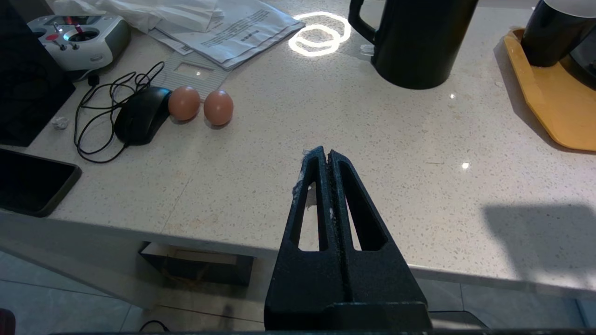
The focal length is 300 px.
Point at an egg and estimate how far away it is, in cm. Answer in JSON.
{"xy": [218, 107], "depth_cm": 44.7}
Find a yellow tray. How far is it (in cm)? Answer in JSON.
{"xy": [559, 98], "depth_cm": 49.1}
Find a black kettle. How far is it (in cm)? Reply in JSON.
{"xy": [416, 38], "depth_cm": 45.2}
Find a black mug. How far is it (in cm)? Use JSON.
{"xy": [561, 23], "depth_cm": 46.9}
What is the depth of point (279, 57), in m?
0.570
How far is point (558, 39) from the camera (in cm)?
48.7
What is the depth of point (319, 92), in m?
0.512
